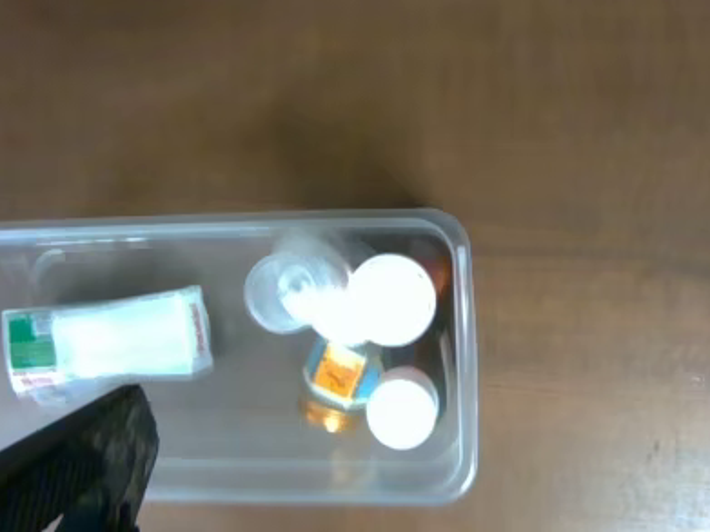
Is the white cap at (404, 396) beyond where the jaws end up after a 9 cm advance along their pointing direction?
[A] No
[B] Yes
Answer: [B]
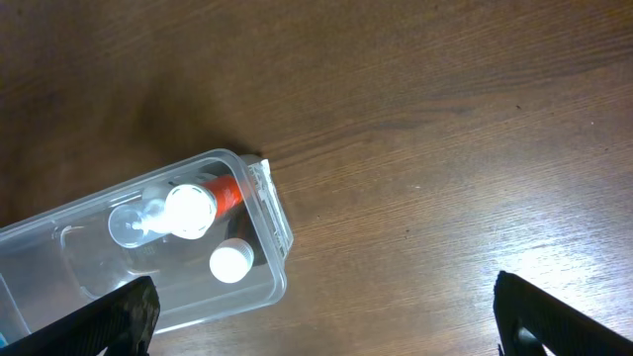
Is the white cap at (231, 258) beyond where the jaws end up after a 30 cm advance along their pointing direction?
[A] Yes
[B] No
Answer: [B]
